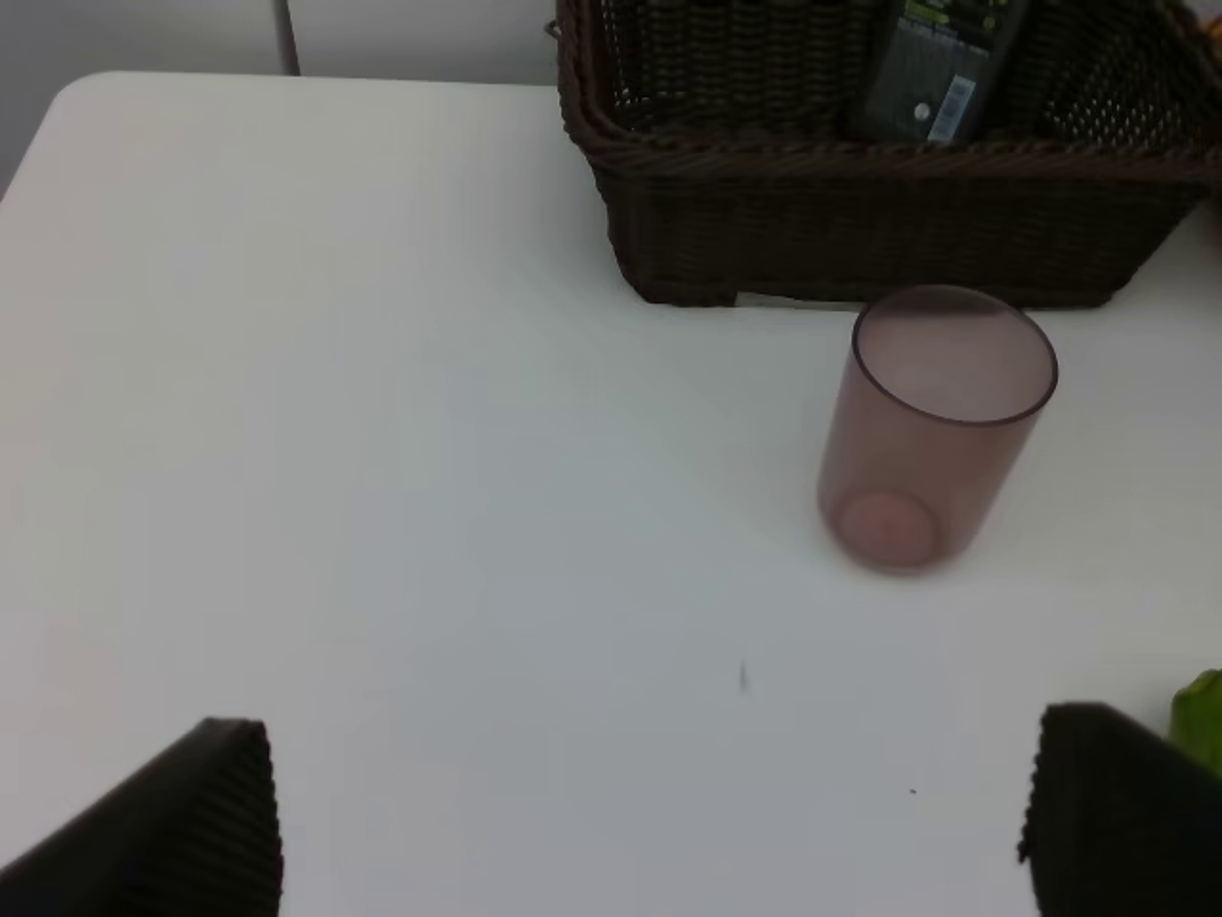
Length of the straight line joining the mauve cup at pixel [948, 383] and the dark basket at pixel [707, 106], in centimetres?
I'd say 27.5 centimetres.
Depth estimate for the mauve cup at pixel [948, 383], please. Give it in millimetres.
Maybe 424 millimetres.
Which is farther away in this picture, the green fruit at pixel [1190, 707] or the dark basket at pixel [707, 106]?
the dark basket
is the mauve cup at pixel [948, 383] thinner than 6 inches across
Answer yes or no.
yes
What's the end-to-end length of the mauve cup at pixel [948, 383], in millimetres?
106 millimetres or so.
